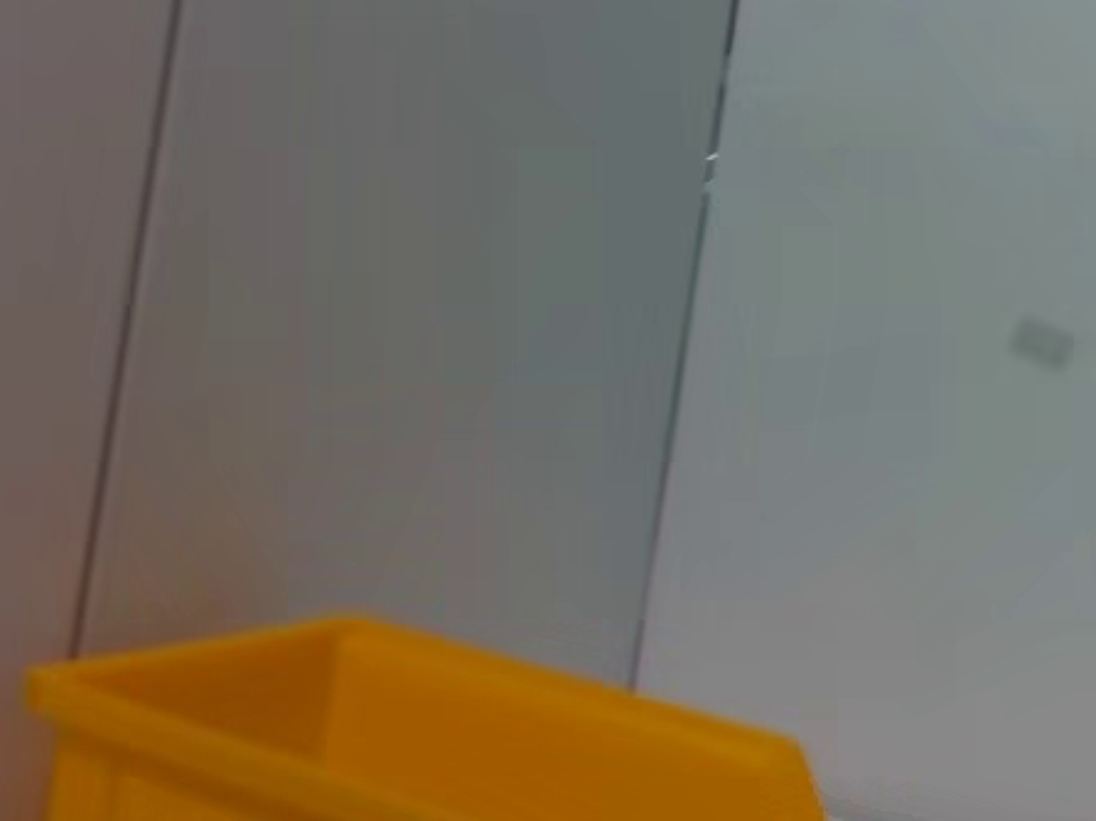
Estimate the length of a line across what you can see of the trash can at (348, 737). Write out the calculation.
True span ≈ 21.2 cm
Opposite edges: (55, 737), (785, 737)
Span in pixels = 785 − 55 = 730 px
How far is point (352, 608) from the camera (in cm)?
58.4
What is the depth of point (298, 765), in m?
0.385
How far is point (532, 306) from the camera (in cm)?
67.7
